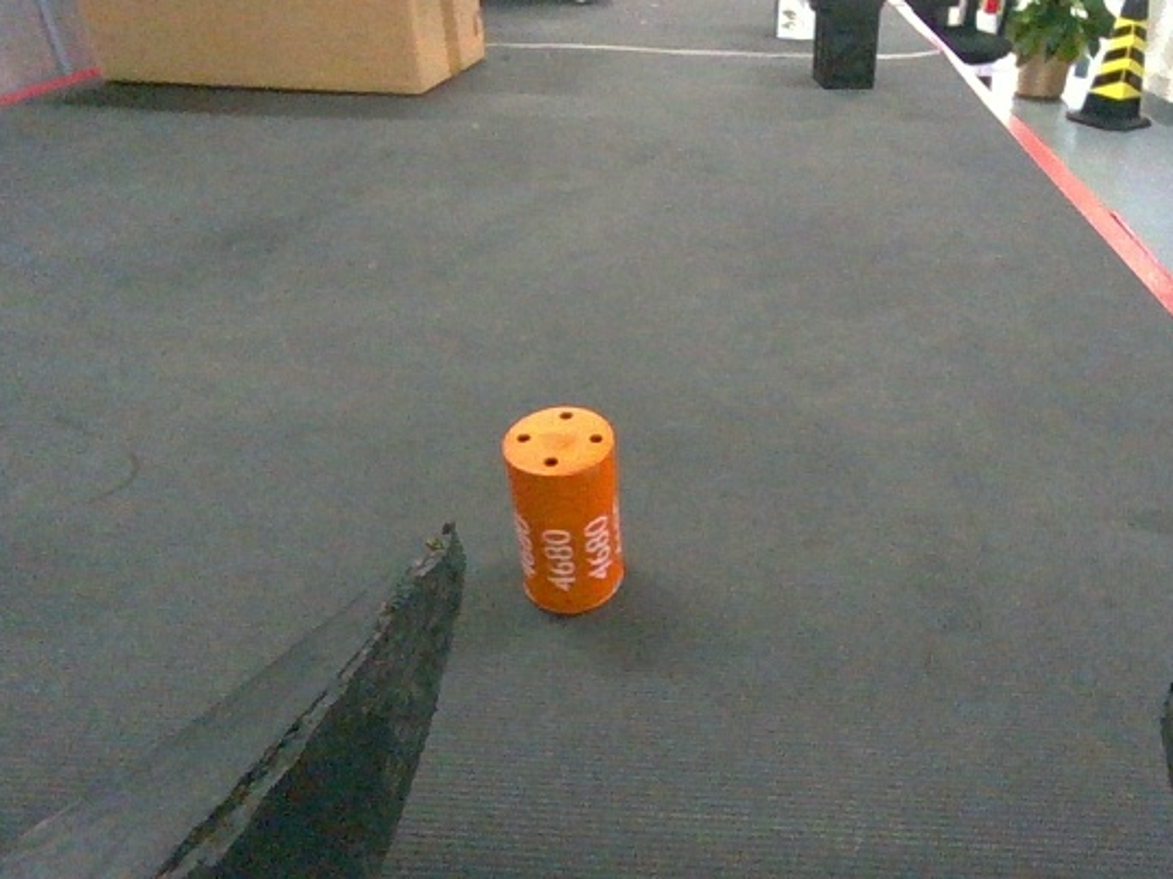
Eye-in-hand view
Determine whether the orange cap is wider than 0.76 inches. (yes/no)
yes
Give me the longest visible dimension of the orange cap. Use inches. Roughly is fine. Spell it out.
four inches
